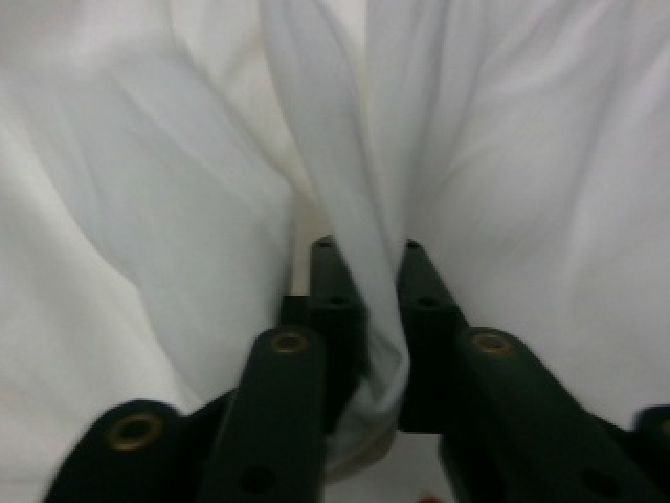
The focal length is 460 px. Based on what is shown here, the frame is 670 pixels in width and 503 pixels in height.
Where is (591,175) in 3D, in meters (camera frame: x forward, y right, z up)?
(0.165, 0.091, 0.027)

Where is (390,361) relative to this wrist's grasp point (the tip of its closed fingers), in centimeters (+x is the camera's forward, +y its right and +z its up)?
(-3.2, 0.5, -1.3)

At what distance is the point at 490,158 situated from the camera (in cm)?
16.4

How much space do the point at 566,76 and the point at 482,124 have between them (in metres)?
0.04

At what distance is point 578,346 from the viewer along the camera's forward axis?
152 mm

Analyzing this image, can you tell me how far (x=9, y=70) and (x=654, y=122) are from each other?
0.773ft

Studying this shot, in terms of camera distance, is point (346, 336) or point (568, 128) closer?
point (346, 336)

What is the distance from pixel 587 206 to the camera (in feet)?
0.54

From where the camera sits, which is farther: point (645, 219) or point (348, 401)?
point (645, 219)

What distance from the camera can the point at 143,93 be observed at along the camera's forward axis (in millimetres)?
156

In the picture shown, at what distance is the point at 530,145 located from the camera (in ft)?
0.54

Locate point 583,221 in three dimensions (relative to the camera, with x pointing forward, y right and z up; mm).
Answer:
(162, 87, 11)

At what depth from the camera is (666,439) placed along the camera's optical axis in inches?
2.32

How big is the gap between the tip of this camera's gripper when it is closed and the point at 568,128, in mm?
109

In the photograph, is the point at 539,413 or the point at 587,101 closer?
the point at 539,413

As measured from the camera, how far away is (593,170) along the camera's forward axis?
0.17 meters

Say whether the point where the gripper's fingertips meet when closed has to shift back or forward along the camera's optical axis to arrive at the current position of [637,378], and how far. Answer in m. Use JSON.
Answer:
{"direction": "forward", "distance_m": 0.034}

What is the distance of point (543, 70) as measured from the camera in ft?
0.56

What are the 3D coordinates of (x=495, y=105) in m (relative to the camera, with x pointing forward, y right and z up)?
(0.167, 0.058, 0.053)

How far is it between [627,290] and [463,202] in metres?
0.06

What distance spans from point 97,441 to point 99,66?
0.15m

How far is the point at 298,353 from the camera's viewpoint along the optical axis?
0.07 m

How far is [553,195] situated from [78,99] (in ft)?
0.56

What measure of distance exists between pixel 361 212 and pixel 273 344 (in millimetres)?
46

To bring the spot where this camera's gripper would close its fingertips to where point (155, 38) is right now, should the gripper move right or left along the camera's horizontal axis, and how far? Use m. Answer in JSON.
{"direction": "left", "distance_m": 0.069}
